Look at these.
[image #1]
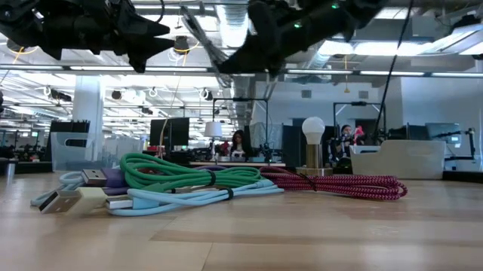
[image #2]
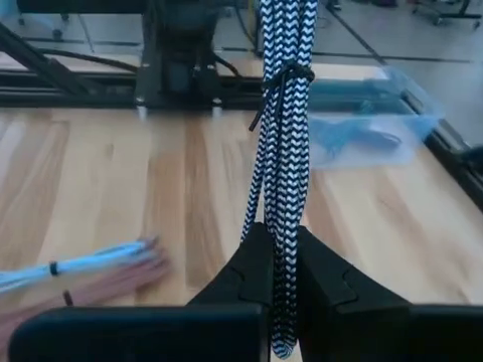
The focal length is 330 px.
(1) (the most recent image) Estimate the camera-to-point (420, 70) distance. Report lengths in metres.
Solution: 2.925 meters
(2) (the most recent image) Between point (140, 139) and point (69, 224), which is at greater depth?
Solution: Point (140, 139)
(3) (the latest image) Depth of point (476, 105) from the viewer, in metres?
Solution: 2.518 meters
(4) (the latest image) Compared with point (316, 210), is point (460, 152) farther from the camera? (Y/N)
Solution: Y
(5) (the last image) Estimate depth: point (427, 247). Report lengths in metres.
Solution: 0.344 meters
